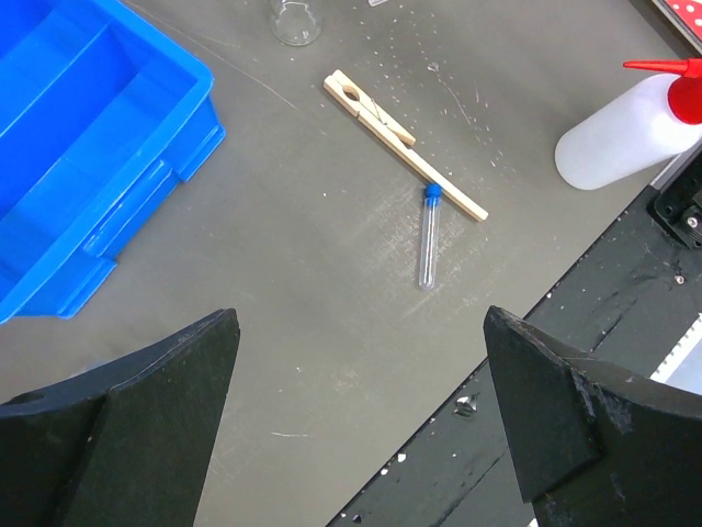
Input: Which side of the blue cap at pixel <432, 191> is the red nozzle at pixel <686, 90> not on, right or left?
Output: left
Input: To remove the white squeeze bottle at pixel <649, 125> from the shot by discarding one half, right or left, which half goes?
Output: right
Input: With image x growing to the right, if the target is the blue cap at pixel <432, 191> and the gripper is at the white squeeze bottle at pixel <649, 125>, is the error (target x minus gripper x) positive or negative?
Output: negative
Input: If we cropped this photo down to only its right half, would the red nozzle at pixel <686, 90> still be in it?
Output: yes
